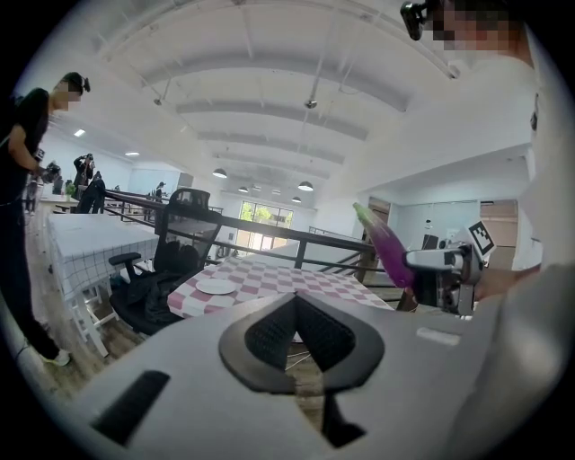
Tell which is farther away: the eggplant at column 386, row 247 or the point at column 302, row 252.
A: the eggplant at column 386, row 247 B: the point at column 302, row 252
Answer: B
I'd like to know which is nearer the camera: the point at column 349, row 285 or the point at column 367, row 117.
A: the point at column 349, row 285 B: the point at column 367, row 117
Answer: A
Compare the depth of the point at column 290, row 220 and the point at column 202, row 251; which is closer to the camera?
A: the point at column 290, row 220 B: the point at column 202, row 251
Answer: B
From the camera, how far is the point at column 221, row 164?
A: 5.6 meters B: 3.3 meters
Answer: A
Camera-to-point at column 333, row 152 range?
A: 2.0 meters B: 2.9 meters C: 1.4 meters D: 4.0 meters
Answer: D
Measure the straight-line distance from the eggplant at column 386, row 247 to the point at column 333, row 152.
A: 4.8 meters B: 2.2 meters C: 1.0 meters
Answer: A
